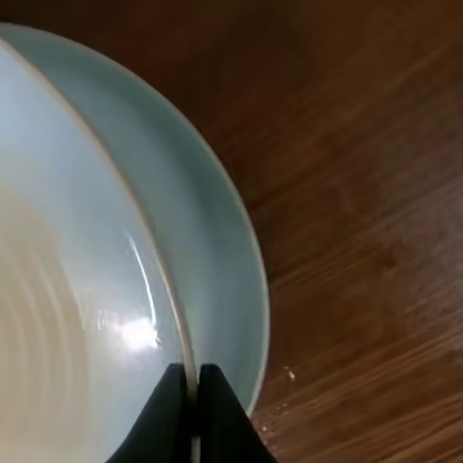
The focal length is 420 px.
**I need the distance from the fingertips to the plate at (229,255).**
6.3cm.

